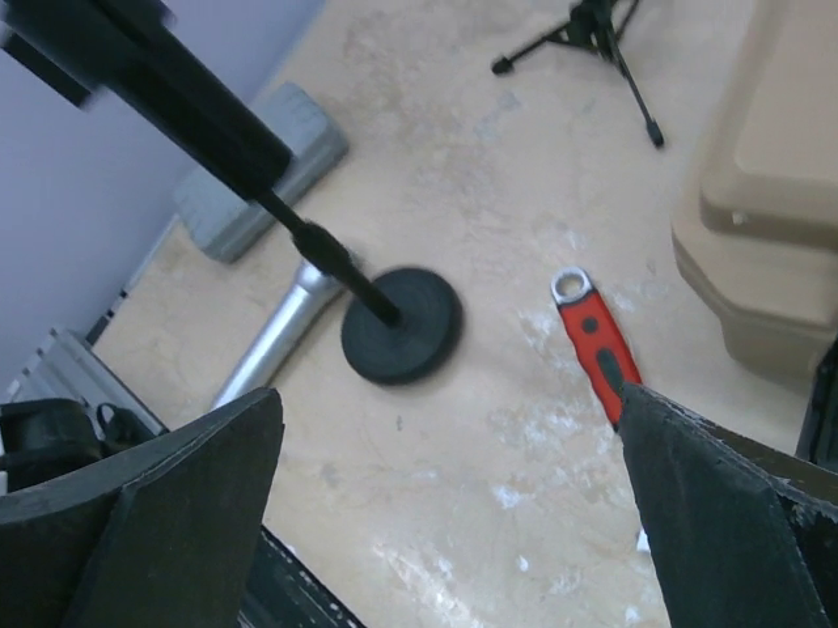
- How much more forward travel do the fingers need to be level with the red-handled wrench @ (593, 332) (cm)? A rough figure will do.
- 20 cm
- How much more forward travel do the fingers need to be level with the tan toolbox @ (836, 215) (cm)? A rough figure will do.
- 7 cm
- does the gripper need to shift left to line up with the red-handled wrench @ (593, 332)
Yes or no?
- no
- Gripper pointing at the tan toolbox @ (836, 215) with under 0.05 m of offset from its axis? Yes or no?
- no
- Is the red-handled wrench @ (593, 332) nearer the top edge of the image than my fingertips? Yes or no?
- yes
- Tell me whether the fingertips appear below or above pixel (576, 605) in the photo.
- above
